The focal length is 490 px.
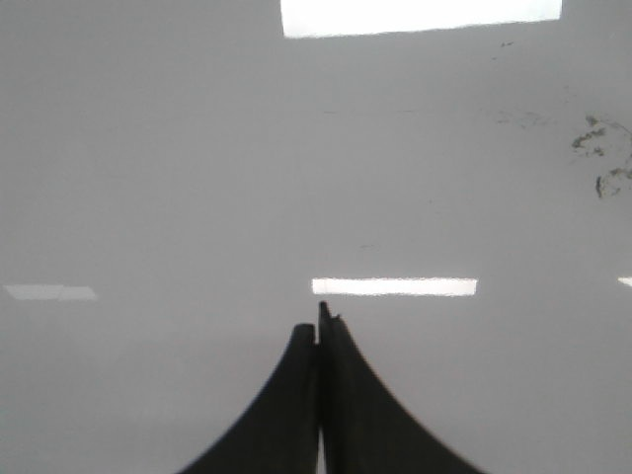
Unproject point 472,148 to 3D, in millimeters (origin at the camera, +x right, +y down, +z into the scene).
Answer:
(111, -54, 340)

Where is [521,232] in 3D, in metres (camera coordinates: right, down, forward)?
(0.139, 0.005, 0.325)

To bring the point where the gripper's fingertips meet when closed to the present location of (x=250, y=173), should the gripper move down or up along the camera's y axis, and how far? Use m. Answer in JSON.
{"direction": "up", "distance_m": 0.070}

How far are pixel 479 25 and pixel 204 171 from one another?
22.6 centimetres

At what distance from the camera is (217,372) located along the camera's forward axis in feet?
1.066

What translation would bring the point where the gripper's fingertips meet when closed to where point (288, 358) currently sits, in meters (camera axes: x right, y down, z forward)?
(-0.008, -0.006, -0.023)

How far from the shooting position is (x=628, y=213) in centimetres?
32.2

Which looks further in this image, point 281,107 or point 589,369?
point 281,107

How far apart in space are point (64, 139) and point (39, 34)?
90 millimetres

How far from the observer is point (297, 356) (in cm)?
9.4

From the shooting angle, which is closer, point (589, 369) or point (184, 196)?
point (589, 369)

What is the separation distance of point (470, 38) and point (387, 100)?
76 millimetres

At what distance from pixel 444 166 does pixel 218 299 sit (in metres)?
0.181

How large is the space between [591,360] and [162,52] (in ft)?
1.200

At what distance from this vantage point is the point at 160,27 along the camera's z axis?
1.234ft

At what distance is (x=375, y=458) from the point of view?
0.208ft

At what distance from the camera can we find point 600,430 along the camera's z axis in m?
0.298

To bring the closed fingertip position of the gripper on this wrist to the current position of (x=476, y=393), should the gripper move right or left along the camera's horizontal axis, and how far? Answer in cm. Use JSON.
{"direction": "right", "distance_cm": 10.0}

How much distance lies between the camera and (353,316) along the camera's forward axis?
1.064 feet

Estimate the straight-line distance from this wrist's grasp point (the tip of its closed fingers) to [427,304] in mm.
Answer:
218

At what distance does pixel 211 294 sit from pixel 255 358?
5.3 centimetres

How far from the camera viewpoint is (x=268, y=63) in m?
0.365

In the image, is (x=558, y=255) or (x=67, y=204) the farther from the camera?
(x=67, y=204)

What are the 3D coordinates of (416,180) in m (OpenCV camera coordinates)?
(0.072, -0.032, 0.338)

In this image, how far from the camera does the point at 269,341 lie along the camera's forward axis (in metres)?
0.326
